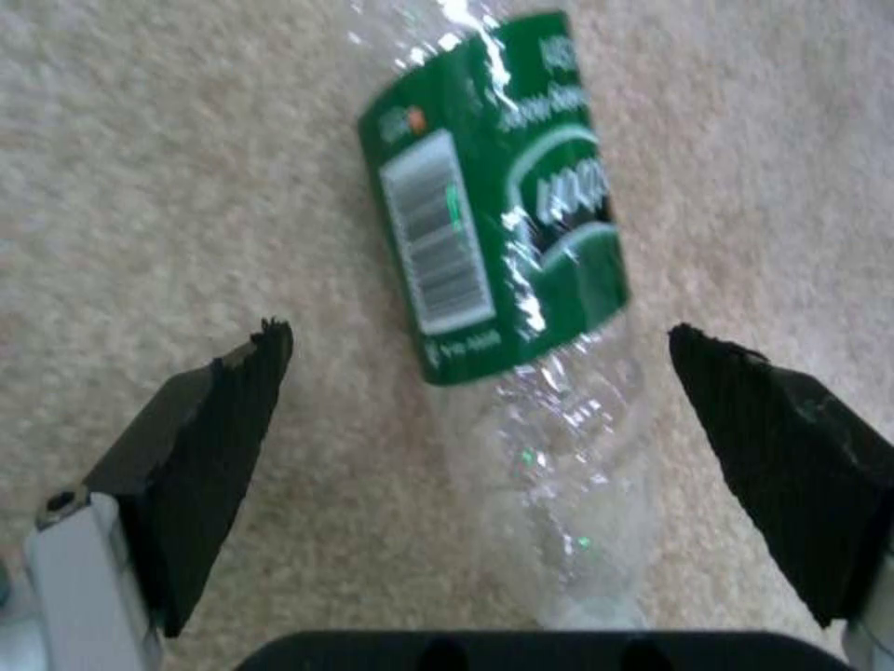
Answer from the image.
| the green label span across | 5 centimeters |
